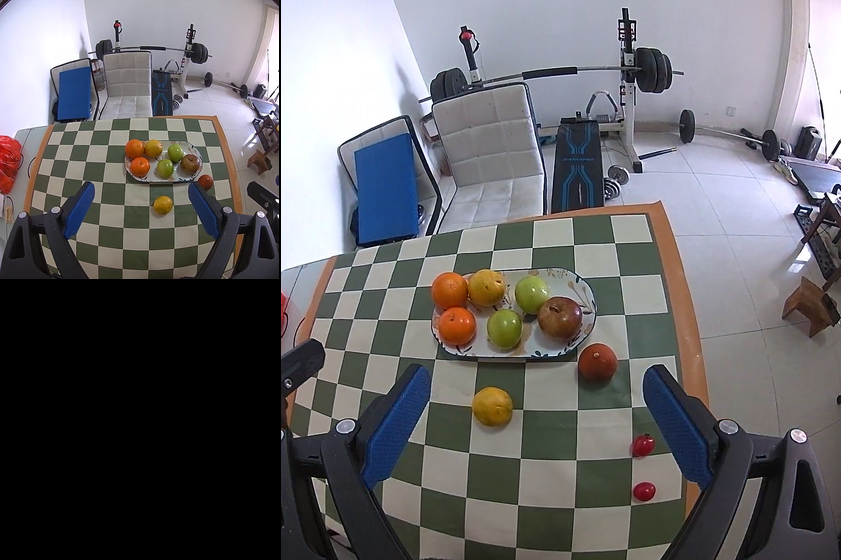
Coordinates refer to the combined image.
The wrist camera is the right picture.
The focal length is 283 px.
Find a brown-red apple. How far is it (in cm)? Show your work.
Position in the image: (559, 317)
Edge pixels: (540, 307), (580, 328)
Apparent span = √((580 - 540)² + (328 - 307)²) = 45 px
Actual span ≈ 6.2 cm
Depth = focal length × actual span / apparent span = 283 × 6.2 / 45 = 39.0 cm
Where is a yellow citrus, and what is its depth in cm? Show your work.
Position in the image: (486, 287)
Edge pixels: (467, 290), (505, 286)
Apparent span = √((505 - 467)² + (290 - 286)²) = 38 px
Actual span ≈ 6.0 cm
Depth = focal length × actual span / apparent span = 283 × 6.0 / 38 = 44.7 cm
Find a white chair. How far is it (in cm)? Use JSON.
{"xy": [492, 152], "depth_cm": 103.6}
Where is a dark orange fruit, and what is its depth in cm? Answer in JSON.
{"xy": [598, 362], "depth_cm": 35.2}
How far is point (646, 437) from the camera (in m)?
0.316
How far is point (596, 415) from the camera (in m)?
0.362
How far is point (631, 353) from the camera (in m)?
0.399
